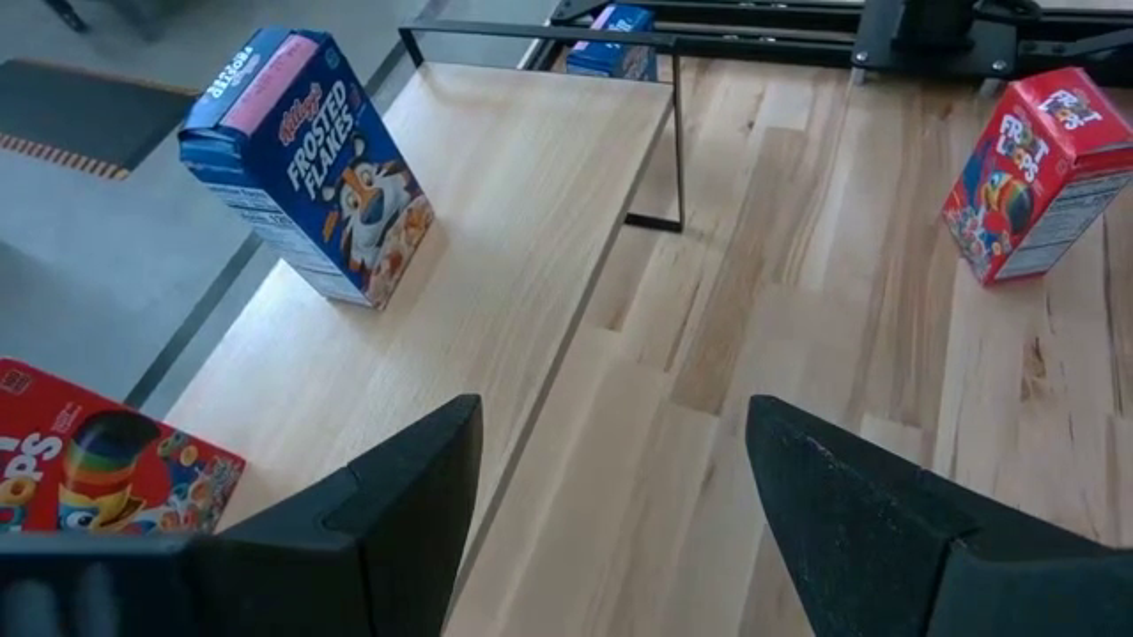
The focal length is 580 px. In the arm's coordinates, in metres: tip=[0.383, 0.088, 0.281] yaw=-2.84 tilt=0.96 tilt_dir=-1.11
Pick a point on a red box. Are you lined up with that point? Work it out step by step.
Red box: at (98, 469)
Spot straight below the gripper: (690, 615)
Error right in the picture ≈ -0.210 m
Error up in the picture ≈ 0.029 m
Picture right, in the arm's axes = (cos(yaw), sin(yaw)) = (cos(-2.84), sin(-2.84)) = (-0.955, -0.297)
Picture up, in the arm's axes = (-sin(yaw), cos(yaw)) = (0.297, -0.955)
Move = error right × picture right + error up × picture up = -0.210 × (-0.955, -0.297) + 0.029 × (0.297, -0.955) = (0.209, 0.035) m
Goal = tip + move = (0.383, 0.088) + (0.209, 0.035) = (0.592, 0.123) m
Length of the move = √(0.209² + 0.035²) = 0.212 m
Lined up (within 0.02 m)? 0.212 ≥ 0.02, so no
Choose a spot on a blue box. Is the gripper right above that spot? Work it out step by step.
Blue box: at (319, 168)
Spot straight below the gripper: (690, 615)
Error right in the picture ≈ -0.134 m
Error up in the picture ≈ 0.154 m
Picture right, in the arm's axes = (cos(yaw), sin(yaw)) = (cos(-2.84), sin(-2.84)) = (-0.955, -0.297)
Picture up, in the arm's axes = (-sin(yaw), cos(yaw)) = (0.297, -0.955)
Move = error right × picture right + error up × picture up = -0.134 × (-0.955, -0.297) + 0.154 × (0.297, -0.955) = (0.174, -0.107) m
Goal = tip + move = (0.383, 0.088) + (0.174, -0.107) = (0.557, -0.019) m
Length of the move = √(0.174² + (-0.107)²) = 0.204 m
Lined up (within 0.02 m)? 0.204 ≥ 0.02, so no
